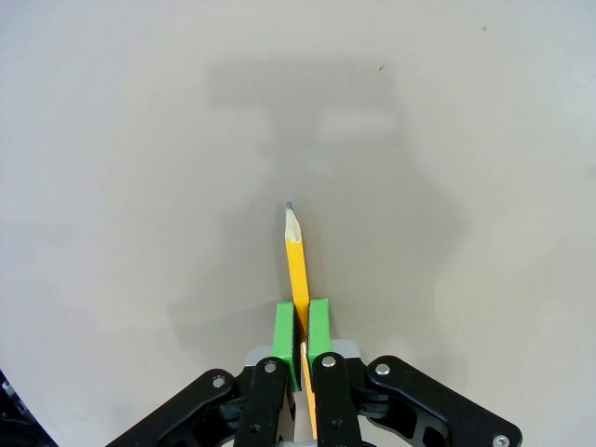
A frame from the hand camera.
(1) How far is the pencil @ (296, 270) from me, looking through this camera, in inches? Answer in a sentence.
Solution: The depth of the pencil @ (296, 270) is 5.8 inches.
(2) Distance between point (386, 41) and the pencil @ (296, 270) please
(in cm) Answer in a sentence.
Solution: The real-world distance between point (386, 41) and the pencil @ (296, 270) is approximately 10.8 centimetres.
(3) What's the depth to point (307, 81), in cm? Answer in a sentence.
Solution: From where the picture was taken, point (307, 81) is about 13.1 centimetres away.
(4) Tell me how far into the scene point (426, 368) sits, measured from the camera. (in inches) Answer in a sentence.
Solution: Point (426, 368) appears at a camera distance of 6.6 inches.
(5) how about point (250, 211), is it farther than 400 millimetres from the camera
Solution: No
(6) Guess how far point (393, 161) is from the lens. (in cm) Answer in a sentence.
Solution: From the lens, point (393, 161) is about 13.9 centimetres away.
